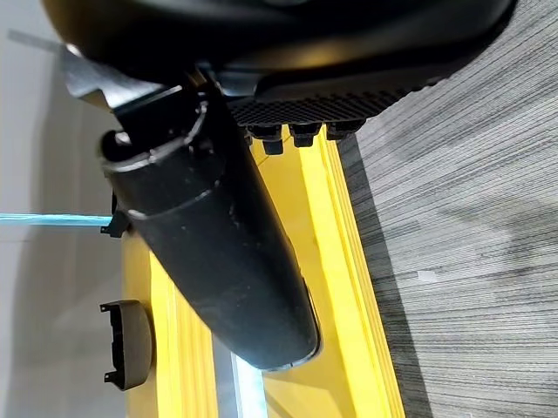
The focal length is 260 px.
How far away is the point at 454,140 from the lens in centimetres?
68.6

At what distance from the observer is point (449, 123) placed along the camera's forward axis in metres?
0.700

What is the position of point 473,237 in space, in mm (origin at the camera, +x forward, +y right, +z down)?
(642, 472, 55)

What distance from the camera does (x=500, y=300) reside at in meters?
0.595

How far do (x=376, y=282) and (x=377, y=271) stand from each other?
0.037 metres

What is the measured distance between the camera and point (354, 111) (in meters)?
0.067

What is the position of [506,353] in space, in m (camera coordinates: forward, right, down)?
(0.577, 0.503, 0.310)

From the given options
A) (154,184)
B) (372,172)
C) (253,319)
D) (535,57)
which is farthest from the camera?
(372,172)

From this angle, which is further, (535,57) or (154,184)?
(535,57)

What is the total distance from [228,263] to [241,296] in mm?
12

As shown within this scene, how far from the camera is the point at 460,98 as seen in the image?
0.680m

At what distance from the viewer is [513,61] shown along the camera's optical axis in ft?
1.956

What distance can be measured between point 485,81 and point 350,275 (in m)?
0.572

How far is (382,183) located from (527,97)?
377mm

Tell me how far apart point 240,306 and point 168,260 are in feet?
0.075

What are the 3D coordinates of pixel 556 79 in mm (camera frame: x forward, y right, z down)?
(537, 575, -280)

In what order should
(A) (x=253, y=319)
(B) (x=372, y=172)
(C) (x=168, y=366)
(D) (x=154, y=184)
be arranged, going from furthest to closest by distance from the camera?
(B) (x=372, y=172) > (C) (x=168, y=366) > (A) (x=253, y=319) > (D) (x=154, y=184)

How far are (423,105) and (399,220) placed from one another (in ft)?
1.093

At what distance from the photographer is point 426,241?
726 millimetres

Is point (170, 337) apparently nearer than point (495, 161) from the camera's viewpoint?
Yes

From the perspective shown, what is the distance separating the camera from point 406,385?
2.428 ft

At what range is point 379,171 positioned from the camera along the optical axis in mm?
851

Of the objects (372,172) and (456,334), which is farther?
(372,172)
